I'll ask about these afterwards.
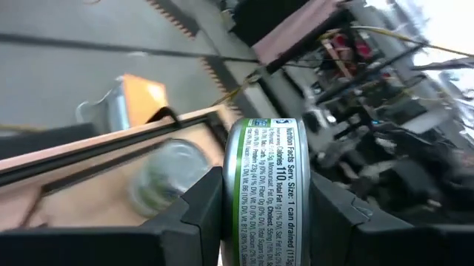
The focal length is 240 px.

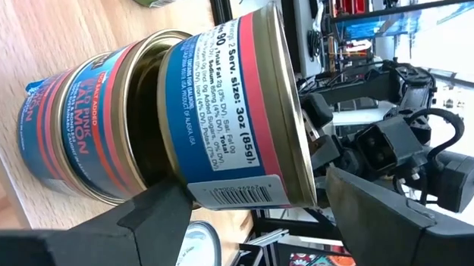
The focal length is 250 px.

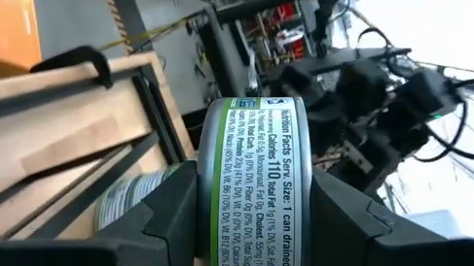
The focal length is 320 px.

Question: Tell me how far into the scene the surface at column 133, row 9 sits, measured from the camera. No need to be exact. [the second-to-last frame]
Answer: Roughly 195 millimetres

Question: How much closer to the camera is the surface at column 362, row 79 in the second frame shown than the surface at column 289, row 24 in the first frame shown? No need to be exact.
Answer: 3402 millimetres

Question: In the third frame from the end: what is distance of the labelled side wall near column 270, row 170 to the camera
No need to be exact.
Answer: Roughly 89 millimetres

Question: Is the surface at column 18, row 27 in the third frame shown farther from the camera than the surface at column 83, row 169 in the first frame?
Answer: Yep

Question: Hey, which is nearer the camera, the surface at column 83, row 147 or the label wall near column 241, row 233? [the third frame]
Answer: The label wall near column 241, row 233

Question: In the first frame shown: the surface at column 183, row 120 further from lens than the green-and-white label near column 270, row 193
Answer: Yep

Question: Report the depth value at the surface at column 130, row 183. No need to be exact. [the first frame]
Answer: Roughly 341 millimetres

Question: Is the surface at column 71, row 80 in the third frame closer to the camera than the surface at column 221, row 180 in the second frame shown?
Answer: Nope

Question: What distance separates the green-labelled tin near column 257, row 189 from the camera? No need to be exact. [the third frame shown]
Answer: Roughly 88 millimetres

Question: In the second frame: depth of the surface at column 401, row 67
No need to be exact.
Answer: Roughly 532 millimetres

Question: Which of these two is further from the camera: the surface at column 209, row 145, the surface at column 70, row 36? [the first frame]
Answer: The surface at column 70, row 36

